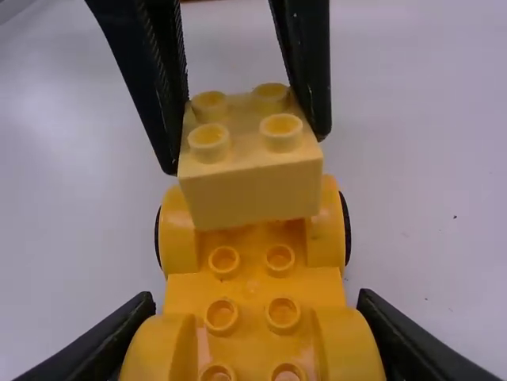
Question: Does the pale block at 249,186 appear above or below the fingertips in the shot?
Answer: Above.

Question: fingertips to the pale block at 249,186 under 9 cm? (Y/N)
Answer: Y.

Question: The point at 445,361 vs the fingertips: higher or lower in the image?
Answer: Lower.

